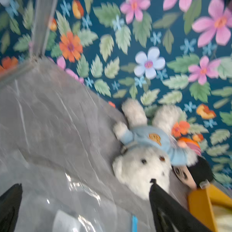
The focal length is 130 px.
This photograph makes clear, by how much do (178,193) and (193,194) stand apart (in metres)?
0.043

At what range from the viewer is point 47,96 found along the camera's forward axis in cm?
35.3

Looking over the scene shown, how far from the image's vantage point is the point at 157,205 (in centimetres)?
9.0

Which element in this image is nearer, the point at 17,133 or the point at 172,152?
the point at 17,133

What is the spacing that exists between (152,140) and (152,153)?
0.063 metres

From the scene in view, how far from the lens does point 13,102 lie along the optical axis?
0.279 meters

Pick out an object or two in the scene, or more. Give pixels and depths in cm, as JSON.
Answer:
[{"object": "blue shirt", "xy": [145, 136], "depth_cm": 39.9}]

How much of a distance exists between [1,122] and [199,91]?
563mm

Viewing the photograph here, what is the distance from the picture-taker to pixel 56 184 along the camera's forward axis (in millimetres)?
251

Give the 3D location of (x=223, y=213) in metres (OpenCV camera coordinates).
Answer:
(0.306, 0.268, 0.455)

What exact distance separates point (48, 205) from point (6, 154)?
4.95 inches

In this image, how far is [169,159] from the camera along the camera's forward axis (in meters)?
0.385

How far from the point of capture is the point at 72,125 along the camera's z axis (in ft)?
1.163

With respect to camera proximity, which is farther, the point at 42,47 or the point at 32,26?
the point at 42,47

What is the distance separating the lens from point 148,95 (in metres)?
0.502

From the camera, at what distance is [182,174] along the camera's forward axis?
478 millimetres

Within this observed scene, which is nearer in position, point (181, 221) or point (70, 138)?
point (181, 221)

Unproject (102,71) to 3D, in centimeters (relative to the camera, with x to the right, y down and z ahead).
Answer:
(-5.3, -15.3, 47.3)
